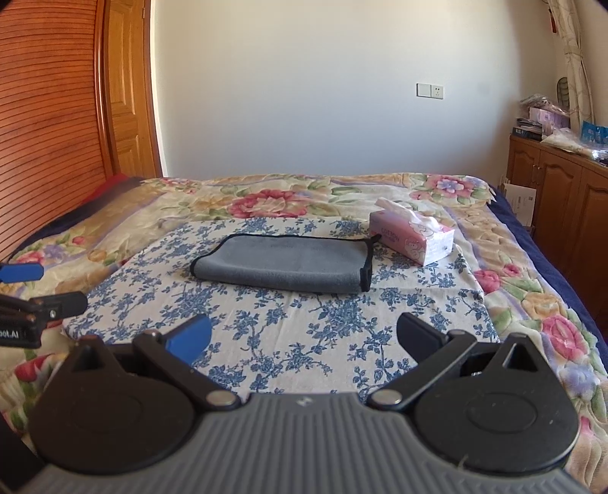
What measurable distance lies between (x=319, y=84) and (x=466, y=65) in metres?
0.96

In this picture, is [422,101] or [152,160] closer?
[422,101]

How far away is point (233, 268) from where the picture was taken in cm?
44.9

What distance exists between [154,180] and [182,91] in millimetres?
1066

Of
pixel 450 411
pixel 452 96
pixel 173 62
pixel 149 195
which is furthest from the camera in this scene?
pixel 173 62

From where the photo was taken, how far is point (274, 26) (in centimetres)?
136.9

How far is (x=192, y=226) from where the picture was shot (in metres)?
0.70

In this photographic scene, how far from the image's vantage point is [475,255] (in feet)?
1.73

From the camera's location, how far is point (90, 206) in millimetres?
779

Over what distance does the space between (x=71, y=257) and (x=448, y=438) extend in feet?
2.76

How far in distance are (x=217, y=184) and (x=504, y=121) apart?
1754 mm

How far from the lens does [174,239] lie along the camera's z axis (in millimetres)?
623

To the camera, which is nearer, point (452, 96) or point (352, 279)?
point (352, 279)

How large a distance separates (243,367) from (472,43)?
1.99 m

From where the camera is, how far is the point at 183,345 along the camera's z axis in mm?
97

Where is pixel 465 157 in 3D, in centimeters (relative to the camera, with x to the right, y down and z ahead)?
(102.6, -59.5, 153.3)

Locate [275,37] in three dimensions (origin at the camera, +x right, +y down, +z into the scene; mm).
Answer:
(-196, -1343, 1408)

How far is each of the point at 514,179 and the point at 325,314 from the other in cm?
172.9

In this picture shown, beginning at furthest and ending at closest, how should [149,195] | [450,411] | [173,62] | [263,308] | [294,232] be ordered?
[173,62], [149,195], [294,232], [263,308], [450,411]

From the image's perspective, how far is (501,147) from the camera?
1.43 metres

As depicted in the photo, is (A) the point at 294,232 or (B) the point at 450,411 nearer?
(B) the point at 450,411

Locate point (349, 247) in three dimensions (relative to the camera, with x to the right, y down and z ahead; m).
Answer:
(0.081, -0.004, 0.528)

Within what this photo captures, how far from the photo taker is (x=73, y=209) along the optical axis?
777 millimetres
